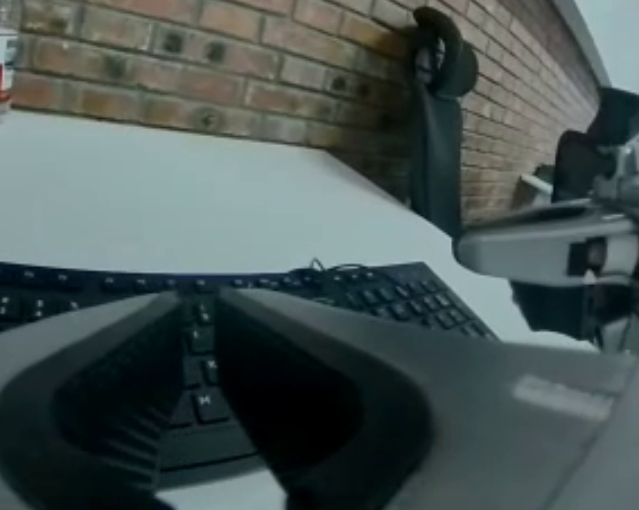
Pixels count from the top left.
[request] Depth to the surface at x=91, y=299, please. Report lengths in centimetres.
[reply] 17.1 cm.
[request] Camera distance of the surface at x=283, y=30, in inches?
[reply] 20.2 in.
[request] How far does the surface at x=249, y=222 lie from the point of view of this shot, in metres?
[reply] 0.370 m.
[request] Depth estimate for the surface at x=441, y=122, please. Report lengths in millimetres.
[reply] 674 mm.
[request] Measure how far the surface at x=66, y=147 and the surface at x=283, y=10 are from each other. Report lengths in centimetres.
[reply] 43.1 cm.
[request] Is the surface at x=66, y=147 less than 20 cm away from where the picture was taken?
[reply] No.
